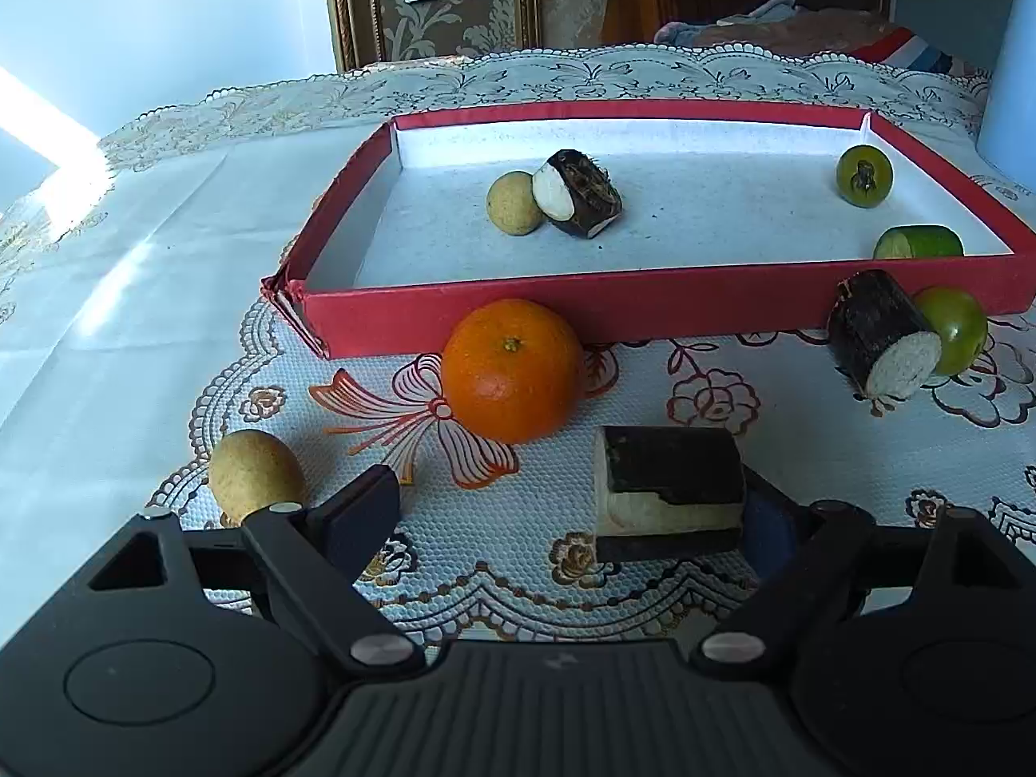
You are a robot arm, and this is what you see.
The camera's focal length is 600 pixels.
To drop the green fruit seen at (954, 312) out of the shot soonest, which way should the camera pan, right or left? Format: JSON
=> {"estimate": "left"}
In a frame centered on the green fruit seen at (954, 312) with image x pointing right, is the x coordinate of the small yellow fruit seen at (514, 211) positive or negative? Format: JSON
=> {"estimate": "negative"}
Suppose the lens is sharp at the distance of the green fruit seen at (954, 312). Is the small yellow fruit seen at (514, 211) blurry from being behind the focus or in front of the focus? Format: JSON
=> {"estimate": "behind the focus"}
